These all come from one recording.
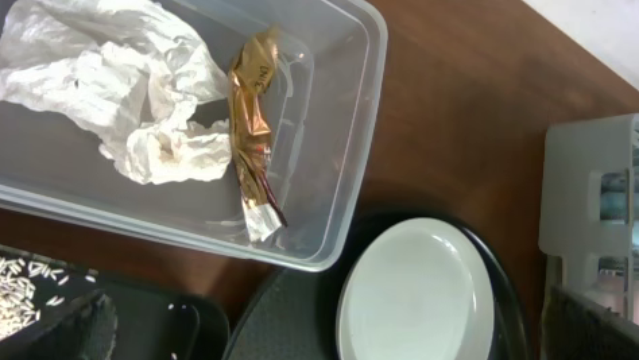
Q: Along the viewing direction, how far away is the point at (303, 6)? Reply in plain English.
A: Close to 31.5 centimeters.
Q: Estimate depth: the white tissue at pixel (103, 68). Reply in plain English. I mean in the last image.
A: The white tissue at pixel (103, 68) sits about 26.6 centimeters away.
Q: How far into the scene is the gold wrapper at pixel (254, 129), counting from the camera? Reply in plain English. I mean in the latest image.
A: About 32.7 centimeters from the camera.
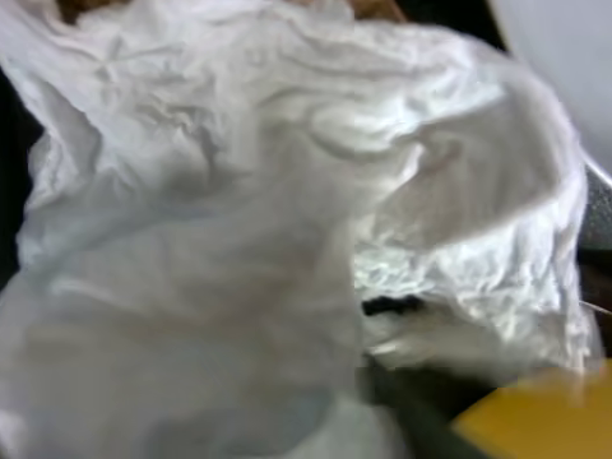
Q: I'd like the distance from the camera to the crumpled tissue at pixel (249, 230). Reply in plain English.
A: Depth: 7.4 centimeters.
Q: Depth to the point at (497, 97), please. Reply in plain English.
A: About 7.6 centimeters from the camera.
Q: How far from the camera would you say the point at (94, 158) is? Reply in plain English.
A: Maybe 7.3 centimeters.
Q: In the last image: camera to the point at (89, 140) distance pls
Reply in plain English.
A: 7.2 centimeters, roughly.
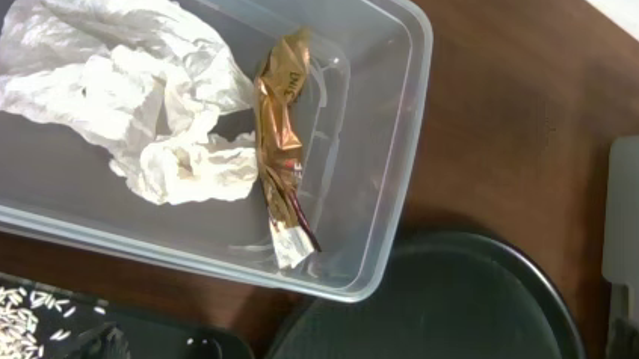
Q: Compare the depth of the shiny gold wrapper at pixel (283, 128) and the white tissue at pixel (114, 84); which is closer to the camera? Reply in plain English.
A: The white tissue, by the look of it.
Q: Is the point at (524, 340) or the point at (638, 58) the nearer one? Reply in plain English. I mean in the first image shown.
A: Pretty sure it's the point at (524, 340).
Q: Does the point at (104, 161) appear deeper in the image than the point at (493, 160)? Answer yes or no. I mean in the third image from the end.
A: no
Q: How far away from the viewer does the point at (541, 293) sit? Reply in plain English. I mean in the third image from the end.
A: I'd estimate 53.1 centimeters.
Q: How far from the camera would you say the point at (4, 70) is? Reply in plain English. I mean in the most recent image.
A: Around 27.8 centimeters.
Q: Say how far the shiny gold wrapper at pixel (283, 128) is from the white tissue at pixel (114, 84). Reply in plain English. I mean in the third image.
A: About 10.4 centimeters.
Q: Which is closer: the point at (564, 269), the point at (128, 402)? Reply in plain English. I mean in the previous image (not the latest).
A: The point at (128, 402) is in front.
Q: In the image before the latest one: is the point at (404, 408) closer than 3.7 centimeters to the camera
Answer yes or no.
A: no
